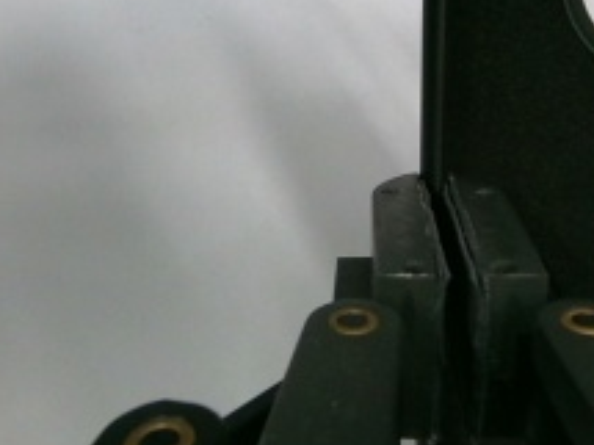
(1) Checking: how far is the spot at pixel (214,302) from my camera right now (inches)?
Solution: ~6.9 inches.
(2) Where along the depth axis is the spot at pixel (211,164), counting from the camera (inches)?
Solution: ~7.5 inches.
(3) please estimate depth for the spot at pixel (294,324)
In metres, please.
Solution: ~0.171 metres.
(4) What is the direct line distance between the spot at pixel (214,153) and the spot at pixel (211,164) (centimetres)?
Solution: ~0.4 centimetres.
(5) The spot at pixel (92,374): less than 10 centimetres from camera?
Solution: No.
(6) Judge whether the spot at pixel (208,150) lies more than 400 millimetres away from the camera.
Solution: No.
